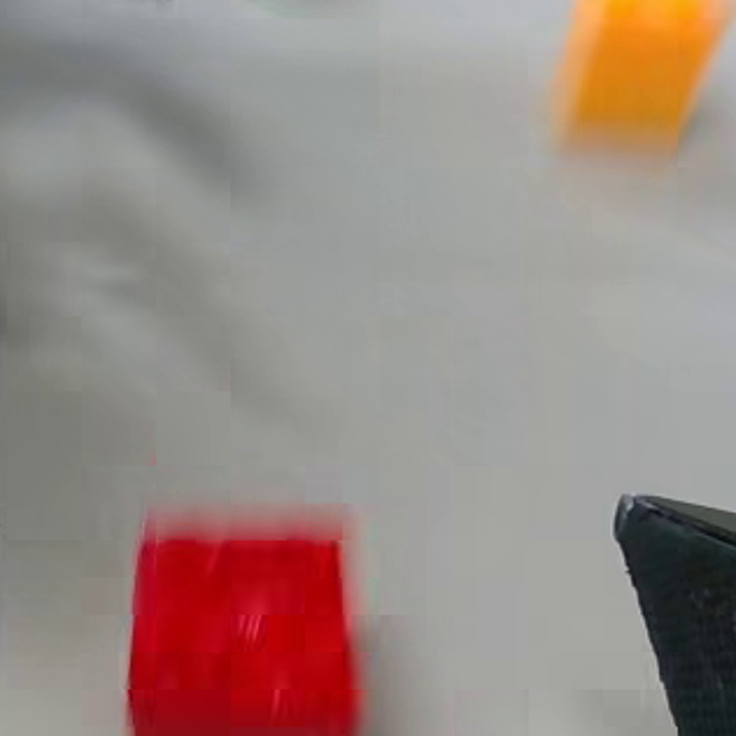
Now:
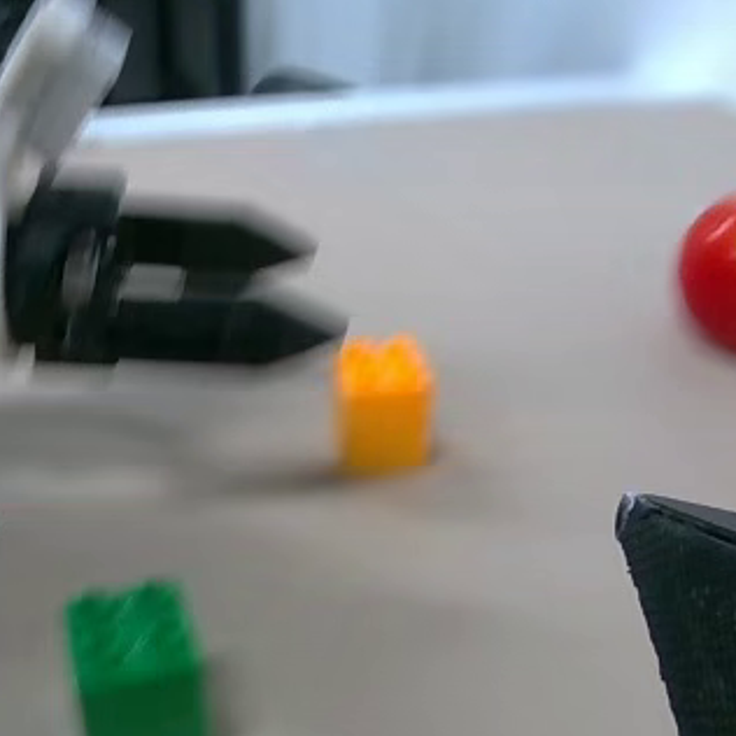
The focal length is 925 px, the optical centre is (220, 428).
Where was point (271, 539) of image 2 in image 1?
[450, 206]
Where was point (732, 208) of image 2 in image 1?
out of view
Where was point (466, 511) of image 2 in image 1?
[718, 218]
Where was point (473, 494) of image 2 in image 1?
[732, 200]
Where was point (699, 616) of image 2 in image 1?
on the gripper
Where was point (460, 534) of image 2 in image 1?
[703, 244]
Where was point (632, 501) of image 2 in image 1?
on the gripper
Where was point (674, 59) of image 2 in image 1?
out of view
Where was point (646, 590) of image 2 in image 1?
on the gripper
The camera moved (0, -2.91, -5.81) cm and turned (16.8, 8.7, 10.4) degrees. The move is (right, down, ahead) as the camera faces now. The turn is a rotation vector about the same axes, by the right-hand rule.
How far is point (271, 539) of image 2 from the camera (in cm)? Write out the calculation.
Same point in image 1: (450, 206)
Lens distortion: small
Corrected for the turn = (450, 206) rotated by (-16.8, -8.7, -10.4) degrees = (283, 459)
Disparity in y = 459 - 539 = -80 px
Pixels from centre = 459 - 428 = 31 px
Depth = (focal length · move down - pixels from centre · move ahead) / disparity = (925 · (-2.91) - 31 · (-5.81)) / (-80) = (-2691.75 - (-180.11)) / (-80) = -2511.64 / (-80) = 31.4 cm
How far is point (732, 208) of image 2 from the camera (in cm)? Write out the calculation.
Same point in image 1: out of view, so can't triangulate
Estimated depth ≈ 40.4 cm
